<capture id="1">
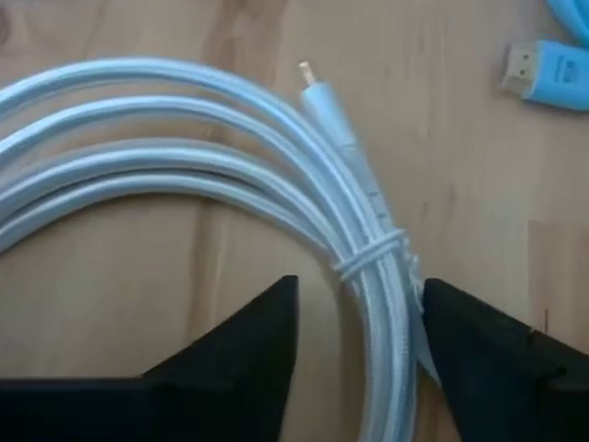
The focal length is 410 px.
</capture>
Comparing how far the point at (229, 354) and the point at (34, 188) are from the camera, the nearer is the point at (229, 354).
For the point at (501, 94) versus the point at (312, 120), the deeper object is the point at (501, 94).
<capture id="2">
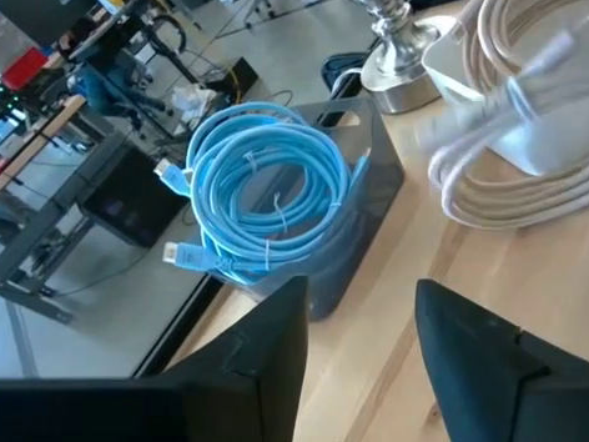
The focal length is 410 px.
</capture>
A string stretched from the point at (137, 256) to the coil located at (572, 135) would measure 283.9 cm.
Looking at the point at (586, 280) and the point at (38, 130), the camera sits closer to the point at (586, 280).
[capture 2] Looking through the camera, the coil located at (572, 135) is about 26.1 cm away.
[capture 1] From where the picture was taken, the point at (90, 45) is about 12.2 cm away.
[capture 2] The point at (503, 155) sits 31.5 cm from the camera.
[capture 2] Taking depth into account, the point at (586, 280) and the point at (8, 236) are 312.4 cm apart.
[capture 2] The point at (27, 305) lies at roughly 276.3 cm from the camera.
